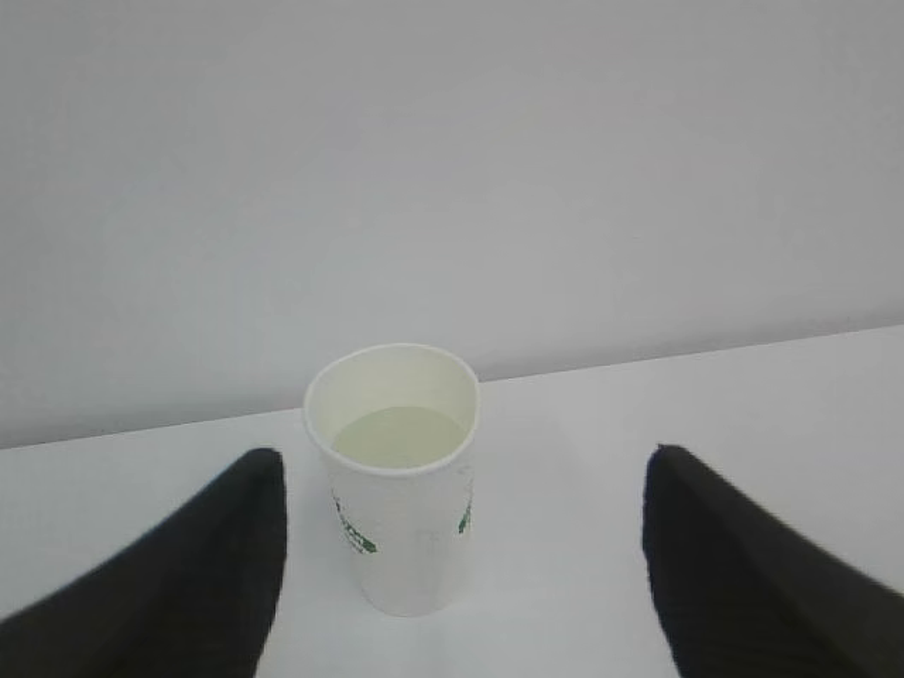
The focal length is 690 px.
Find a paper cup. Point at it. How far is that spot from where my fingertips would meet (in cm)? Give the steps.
Where the fingertips would meet: at (467, 521), depth ≈ 12.0 cm
Paper cup: at (396, 488), depth ≈ 27.9 cm
Forward = object depth − fingertip depth = 27.9 − 12.0 = 15.9 cm
Right of the fingertips ≈ -2.5 cm
Down from the fingertips ≈ 3.4 cm
Distance = √(forward² + right² + down²) = √(15.9² + (-2.5)² + 3.4²) = 16.5 cm
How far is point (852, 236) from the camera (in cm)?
52.8
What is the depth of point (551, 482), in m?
0.421
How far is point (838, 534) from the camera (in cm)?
37.8
